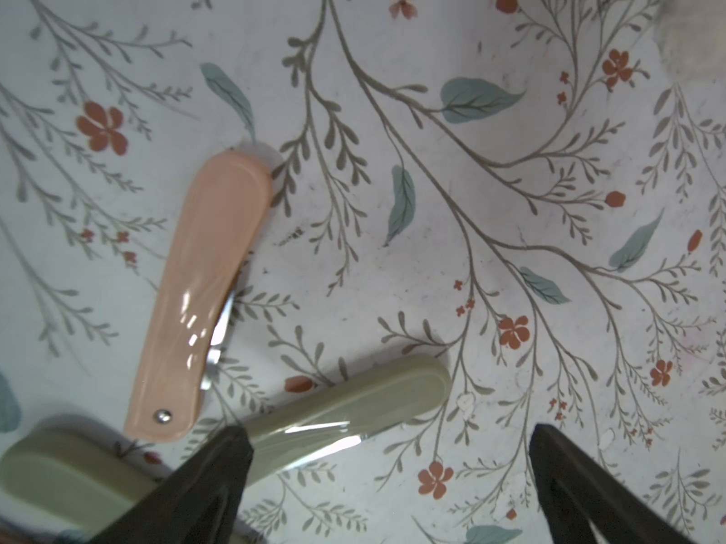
- what correction lines the end effector up with the pink knife near (204, 292)? horizontal and vertical
Round it. Spell it out.
- six centimetres left, four centimetres up
- Looking down the gripper's axis, how far ahead of the tips is the olive knife near (350, 405)? Round it. Spell it out.
- two centimetres
- What is the lateral distance, with direction, from the gripper tips to the olive knife near (350, 405)? Round it. Spell it out.
- two centimetres left
